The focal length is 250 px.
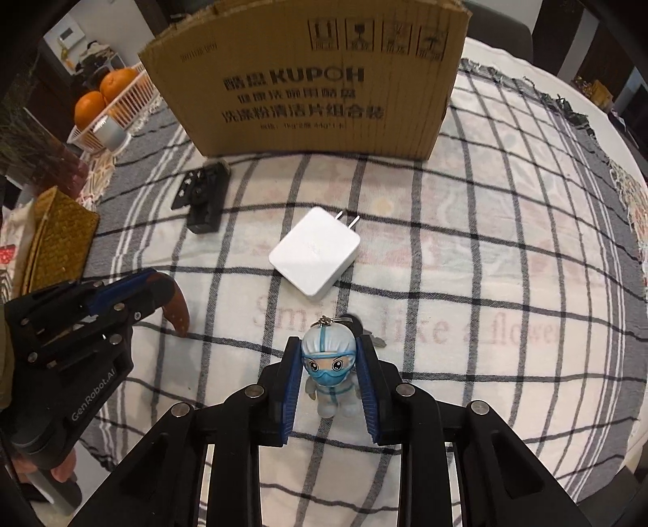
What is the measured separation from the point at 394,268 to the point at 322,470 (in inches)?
6.43

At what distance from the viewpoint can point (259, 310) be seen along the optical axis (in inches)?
7.17

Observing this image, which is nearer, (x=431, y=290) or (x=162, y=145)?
(x=431, y=290)

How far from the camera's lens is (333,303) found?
0.584 feet

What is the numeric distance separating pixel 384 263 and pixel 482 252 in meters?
0.086

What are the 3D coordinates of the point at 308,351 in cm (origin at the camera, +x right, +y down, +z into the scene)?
(-0.9, 3.3, 11.0)

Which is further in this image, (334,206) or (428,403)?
(334,206)

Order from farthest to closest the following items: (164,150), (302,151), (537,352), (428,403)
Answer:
(164,150), (302,151), (537,352), (428,403)

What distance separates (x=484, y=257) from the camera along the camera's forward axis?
0.175 metres

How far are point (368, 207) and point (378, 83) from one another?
99 mm

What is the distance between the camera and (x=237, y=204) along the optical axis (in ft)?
0.683

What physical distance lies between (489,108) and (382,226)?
0.252 metres

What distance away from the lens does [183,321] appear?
0.168 metres

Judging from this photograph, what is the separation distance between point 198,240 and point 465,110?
335 millimetres

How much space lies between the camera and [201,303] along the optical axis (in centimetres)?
18.8

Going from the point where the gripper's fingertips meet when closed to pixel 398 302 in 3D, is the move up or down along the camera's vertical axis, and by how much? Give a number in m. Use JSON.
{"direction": "up", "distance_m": 0.020}

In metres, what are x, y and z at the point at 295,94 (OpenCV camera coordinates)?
(-0.024, -0.134, 0.144)

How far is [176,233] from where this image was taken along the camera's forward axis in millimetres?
208

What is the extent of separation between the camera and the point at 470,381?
0.153 m

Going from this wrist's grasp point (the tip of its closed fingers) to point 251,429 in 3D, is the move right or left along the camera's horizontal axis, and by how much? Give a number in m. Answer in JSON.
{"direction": "left", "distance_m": 0.025}

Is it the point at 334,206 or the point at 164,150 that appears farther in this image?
the point at 164,150

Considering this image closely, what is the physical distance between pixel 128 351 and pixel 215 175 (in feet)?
0.553

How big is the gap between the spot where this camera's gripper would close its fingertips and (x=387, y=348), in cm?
5.6

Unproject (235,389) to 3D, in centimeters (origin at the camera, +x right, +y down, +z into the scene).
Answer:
(-7.1, 8.4, 16.8)

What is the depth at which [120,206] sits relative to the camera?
0.763 ft

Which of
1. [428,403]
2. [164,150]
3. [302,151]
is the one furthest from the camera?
[164,150]

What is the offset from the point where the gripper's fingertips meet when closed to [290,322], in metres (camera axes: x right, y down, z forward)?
(-0.028, -0.005, 0.049)
